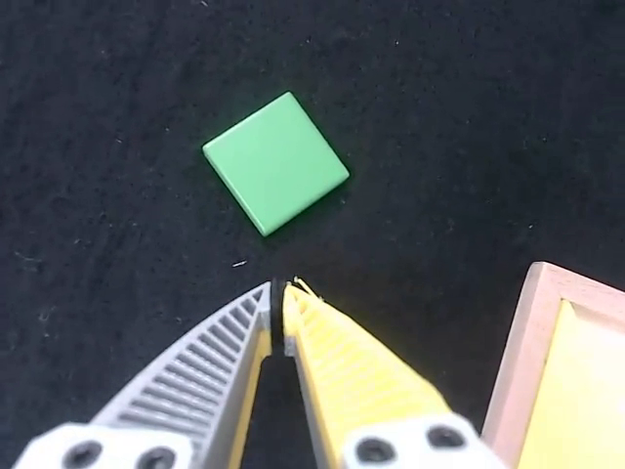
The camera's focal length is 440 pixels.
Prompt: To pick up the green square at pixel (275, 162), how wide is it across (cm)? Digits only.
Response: 3.5

